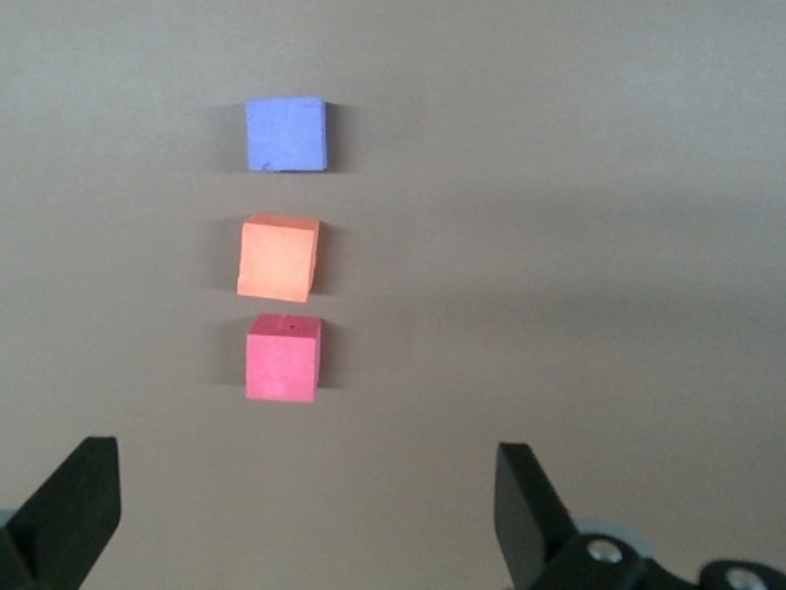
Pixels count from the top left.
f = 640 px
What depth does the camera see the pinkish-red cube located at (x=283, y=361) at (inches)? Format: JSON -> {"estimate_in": 21.9}
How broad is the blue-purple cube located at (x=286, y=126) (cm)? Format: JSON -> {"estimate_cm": 6.4}
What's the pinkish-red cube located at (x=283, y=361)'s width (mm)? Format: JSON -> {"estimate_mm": 65}
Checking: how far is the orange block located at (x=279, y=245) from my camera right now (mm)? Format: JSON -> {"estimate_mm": 542}
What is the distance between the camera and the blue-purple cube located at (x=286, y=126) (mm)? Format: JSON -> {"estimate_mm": 524}
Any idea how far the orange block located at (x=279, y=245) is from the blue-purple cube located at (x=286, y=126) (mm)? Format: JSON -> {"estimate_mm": 99}
